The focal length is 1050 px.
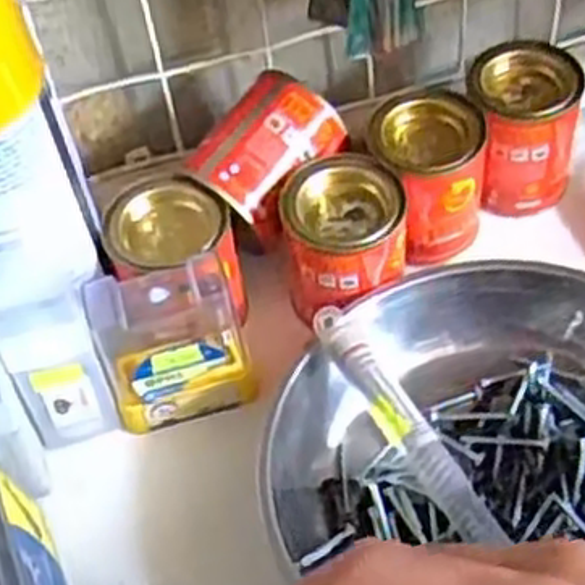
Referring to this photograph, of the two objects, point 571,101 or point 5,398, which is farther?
point 571,101

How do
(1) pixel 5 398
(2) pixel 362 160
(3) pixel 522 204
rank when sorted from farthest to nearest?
(3) pixel 522 204 → (2) pixel 362 160 → (1) pixel 5 398

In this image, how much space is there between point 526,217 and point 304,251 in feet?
0.46

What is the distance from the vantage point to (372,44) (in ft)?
1.49

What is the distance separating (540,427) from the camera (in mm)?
448

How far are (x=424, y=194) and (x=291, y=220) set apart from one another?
0.07 metres

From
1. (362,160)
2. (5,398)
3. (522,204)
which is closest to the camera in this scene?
(5,398)

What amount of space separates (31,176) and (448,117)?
0.645 ft

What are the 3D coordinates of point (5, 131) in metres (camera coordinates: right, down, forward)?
(-0.105, -0.058, 0.400)

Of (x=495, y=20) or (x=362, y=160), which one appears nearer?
(x=362, y=160)

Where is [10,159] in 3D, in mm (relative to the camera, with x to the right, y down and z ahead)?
(-105, -49, 407)

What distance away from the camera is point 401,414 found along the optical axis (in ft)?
1.40

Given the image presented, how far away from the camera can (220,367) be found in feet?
1.54

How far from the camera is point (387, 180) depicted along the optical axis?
0.47m

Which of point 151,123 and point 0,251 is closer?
point 0,251

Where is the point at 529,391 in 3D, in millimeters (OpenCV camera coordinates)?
(106, 44, 465)

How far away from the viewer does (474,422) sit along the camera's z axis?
0.46 m

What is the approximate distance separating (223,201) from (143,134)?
9.6cm

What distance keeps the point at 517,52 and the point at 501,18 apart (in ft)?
0.23

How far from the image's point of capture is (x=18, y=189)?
1.362 feet

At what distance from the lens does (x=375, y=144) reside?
1.637 feet

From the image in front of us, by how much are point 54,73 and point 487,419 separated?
0.26 metres

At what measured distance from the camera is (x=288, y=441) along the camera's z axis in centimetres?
44.8
